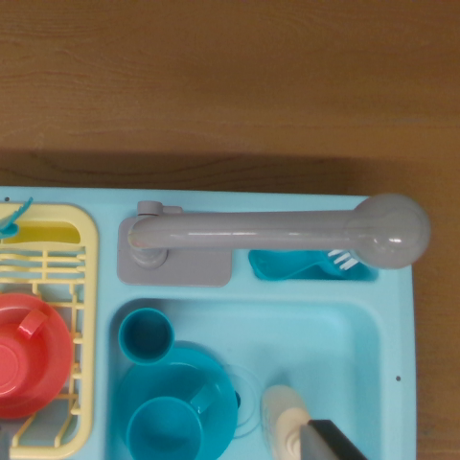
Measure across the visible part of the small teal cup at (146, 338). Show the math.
True size ≈ 4.1 cm
Endpoints: (146, 308), (146, 363)
Apparent size = 363 - 308 = 55 px
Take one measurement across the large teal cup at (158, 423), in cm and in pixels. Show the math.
True size ≈ 5.6 cm
Endpoints: (128, 423), (201, 423)
Apparent size = 201 - 128 = 73 px
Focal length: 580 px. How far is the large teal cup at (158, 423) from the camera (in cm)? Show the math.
Depth = focal length × true size / apparent size = 580 × 5.6 / 73 = 44.5 cm
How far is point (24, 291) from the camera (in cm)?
48.8
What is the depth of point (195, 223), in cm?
27.7
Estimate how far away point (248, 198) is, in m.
0.443
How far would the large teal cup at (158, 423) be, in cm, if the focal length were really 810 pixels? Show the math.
Depth = focal length × true size / apparent size = 810 × 5.6 / 73 = 62.1 cm
